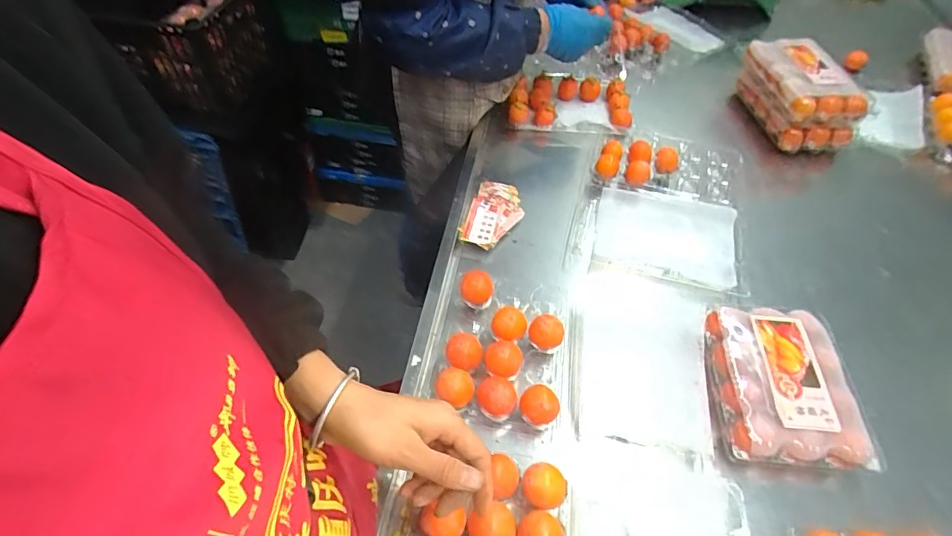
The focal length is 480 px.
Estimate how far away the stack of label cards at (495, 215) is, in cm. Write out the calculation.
Opposite edges: (512, 185), (481, 248)
Physical size ≈ 10.8 cm
Apparent size = √((512 - 481)² + (248 - 185)²) = 70 px
Distance from the camera = focal length · physical size / apparent size = 480 · 10.8 / 70 = 74.1 cm
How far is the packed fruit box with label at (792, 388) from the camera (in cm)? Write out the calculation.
Opposite edges: (708, 313), (880, 468)
Physical size ≈ 26.7 cm
Apparent size = √((880 - 708)² + (468 - 313)²) = 232 px
Distance from the camera = focal length · physical size / apparent size = 480 · 26.7 / 232 = 55.2 cm
